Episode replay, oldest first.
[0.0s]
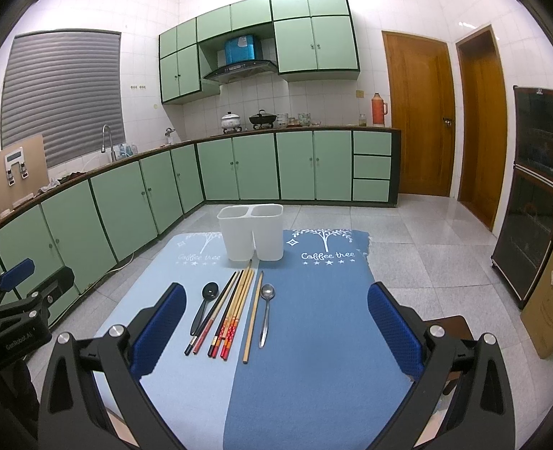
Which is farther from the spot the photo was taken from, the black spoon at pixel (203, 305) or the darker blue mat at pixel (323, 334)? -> the black spoon
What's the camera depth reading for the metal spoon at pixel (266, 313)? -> 0.39m
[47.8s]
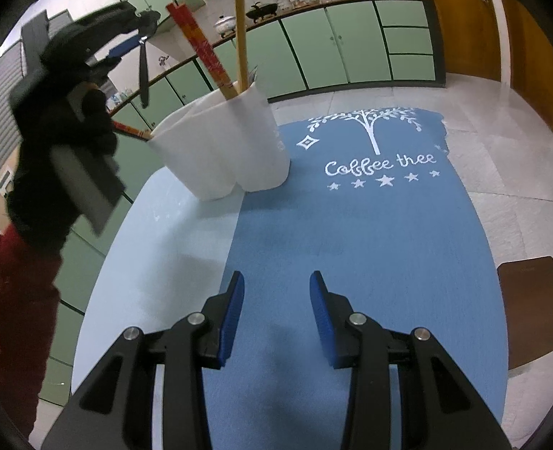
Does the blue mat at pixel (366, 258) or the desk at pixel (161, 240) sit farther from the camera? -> the desk
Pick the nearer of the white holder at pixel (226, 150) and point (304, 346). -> point (304, 346)
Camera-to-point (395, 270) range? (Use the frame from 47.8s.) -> 0.15m
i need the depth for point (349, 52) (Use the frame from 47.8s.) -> 1.23m
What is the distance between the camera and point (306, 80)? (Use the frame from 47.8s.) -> 1.57m
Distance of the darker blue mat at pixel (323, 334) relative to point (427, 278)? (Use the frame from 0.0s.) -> 1.12m
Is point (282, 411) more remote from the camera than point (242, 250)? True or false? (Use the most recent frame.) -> false
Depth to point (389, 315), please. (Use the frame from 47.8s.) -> 0.14m
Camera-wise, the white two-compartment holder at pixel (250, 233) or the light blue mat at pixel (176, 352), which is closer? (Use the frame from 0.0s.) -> the light blue mat
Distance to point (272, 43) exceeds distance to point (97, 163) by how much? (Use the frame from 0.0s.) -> 0.45m
